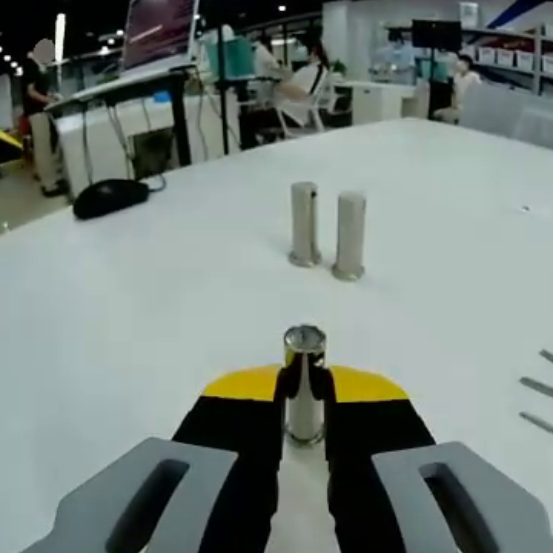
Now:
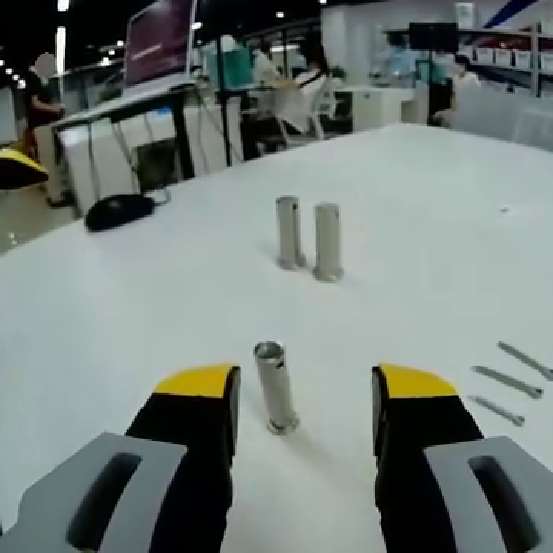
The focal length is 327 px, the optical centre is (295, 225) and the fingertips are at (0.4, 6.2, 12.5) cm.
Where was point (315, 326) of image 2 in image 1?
[338, 326]
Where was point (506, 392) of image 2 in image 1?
out of view
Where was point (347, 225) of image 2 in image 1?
[369, 218]
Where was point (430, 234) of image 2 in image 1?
[453, 230]
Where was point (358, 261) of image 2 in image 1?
[376, 259]
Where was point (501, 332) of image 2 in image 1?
[541, 339]
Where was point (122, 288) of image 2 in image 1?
[111, 281]
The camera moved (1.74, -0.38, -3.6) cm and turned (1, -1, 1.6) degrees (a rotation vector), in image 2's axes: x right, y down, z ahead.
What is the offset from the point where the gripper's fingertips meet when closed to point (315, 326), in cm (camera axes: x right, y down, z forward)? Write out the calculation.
Match in image 1: (338, 326)
Lens distortion: small
Corrected for the turn = (338, 326) rotated by (-1, 1, -1.6) degrees = (347, 331)
Shift in x = 347 - 315 = 32 px
Pixels from centre = 347 - 295 = 52 px
Depth = (focal length × move right - pixels from centre × move ahead) / shift = (327 × 1.74 - 52 × (-3.6)) / 32 = (568.98 - (-187.2)) / 32 = 756.18 / 32 = 23.6 cm
Right of the camera ≈ 1.5 cm
Down from the camera ≈ 7.6 cm
Offset = (right, down, depth) - fingertips = (1.5, 7.6, 23.6) - (0.4, 6.2, 12.5) = (1.1, 1.4, 11.1) cm
Between the fingers? no
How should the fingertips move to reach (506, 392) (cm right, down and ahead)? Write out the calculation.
Match in image 1: out of view, so can't triangulate
Estimated depth ≈ 15.1 cm
Right of the camera ≈ 13.0 cm
Down from the camera ≈ 10.3 cm
Offset = (right, down, depth) - fingertips = (13.0, 10.3, 15.1) - (0.4, 6.2, 12.5) = (12.6, 4.1, 2.6) cm
Between the fingers? no
